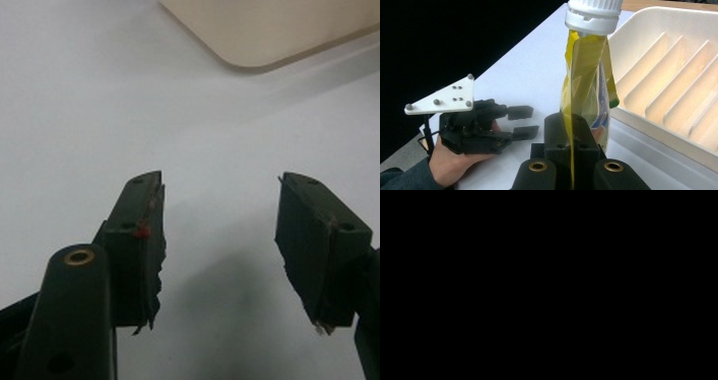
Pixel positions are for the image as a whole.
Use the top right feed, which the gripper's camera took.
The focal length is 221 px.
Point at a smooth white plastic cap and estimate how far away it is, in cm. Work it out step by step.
Pixel: (593, 15)
Opposite edges: (565, 17), (619, 17)
Span in pixels = 619 − 565 = 54 px
True span ≈ 2.0 cm
Distance = focal length × true span / span in pixels = 221 × 2.0 / 54 = 8.2 cm
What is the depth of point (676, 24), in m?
0.293
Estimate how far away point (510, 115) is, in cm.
35.0
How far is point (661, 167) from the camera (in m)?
0.268
